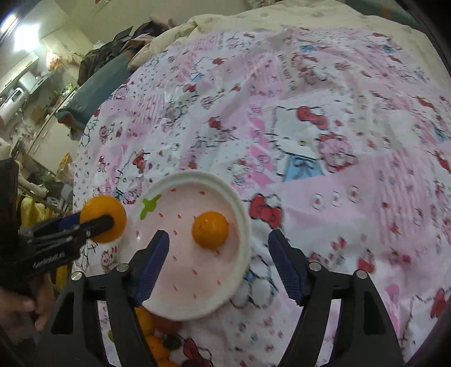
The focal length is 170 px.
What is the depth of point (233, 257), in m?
0.184
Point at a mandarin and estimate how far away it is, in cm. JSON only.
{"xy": [210, 230], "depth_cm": 18.9}
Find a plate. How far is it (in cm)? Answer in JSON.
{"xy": [197, 176], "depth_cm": 24.0}
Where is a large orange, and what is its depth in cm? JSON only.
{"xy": [105, 205], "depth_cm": 17.1}
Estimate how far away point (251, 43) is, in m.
0.403
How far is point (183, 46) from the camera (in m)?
0.490
